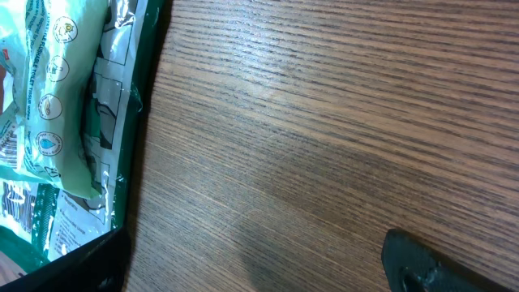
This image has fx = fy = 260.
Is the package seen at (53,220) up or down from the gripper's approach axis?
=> down
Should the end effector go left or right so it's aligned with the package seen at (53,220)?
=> left
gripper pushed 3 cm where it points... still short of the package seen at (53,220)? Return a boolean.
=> true
